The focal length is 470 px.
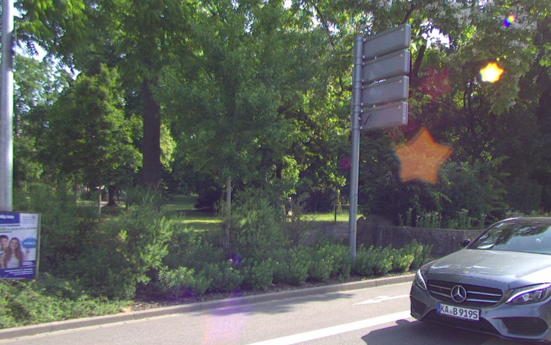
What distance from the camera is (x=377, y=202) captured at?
51.1 feet

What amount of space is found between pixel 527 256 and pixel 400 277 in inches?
173

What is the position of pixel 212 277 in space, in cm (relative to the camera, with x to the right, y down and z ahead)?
(-103, 167, 770)

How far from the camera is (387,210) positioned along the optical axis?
15.1 metres

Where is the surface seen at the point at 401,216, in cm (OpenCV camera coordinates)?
(402, 133, 1471)

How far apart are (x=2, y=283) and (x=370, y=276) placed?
21.9 feet

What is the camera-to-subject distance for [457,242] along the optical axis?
518 inches

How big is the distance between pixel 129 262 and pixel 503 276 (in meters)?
4.95

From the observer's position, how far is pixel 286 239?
9.72 m

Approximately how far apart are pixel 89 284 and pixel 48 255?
2.39 meters

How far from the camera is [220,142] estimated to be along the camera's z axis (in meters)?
9.65

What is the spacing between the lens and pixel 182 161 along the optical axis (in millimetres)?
11936

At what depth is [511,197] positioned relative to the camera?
18.5 metres

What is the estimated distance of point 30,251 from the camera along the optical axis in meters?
6.35

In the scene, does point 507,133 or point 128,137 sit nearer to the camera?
point 507,133

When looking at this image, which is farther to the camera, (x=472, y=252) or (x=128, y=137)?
(x=128, y=137)

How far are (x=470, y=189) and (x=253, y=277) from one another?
10155mm

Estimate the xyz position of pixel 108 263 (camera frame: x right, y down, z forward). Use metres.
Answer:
(-2.55, 1.34, 7.18)

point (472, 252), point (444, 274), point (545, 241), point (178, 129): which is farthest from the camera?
point (178, 129)

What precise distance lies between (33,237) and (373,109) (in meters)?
7.89

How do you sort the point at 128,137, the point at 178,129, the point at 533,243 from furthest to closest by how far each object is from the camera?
1. the point at 128,137
2. the point at 178,129
3. the point at 533,243

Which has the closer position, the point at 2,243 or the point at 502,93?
the point at 2,243

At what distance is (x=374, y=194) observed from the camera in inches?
646
